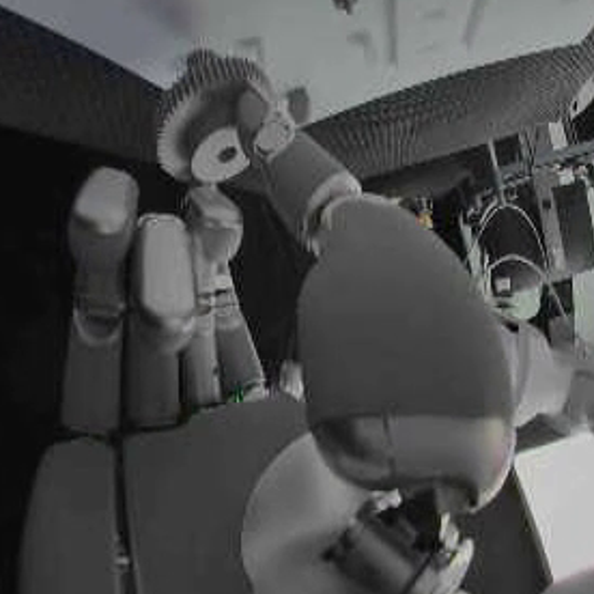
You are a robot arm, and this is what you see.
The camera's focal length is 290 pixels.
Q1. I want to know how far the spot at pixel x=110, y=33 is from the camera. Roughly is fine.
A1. 11 centimetres from the camera.

